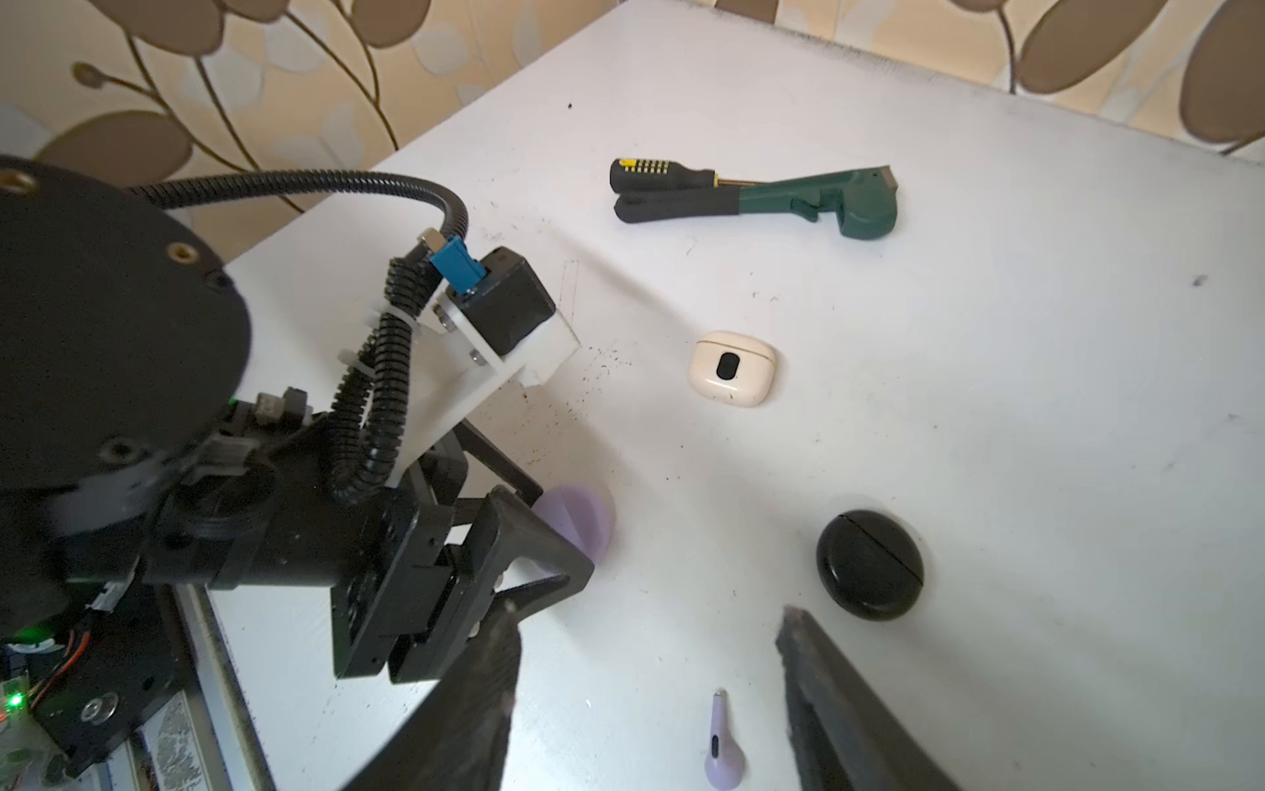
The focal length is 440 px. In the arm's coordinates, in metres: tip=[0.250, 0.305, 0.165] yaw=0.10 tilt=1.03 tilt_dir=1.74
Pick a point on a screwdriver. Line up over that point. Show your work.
Screwdriver: at (634, 174)
Going straight down, the gripper lands at: (678, 663)
Offset right in the image ≈ -0.021 m
Offset up in the image ≈ 0.334 m
Image right, in the arm's axes = (cos(yaw), sin(yaw)) = (cos(0.10), sin(0.10)) = (0.995, 0.100)
Image up, in the arm's axes = (-sin(yaw), cos(yaw)) = (-0.100, 0.995)
Move = offset right × image right + offset up × image up = -0.021 × (0.995, 0.100) + 0.334 × (-0.100, 0.995) = (-0.054, 0.330) m
New position = tip + move = (0.250, 0.305) + (-0.054, 0.330) = (0.196, 0.635) m
Length of the move = √((-0.054)² + 0.330²) = 0.334 m
Lined up already (within 0.02 m)? 0.334 ≥ 0.02, so no
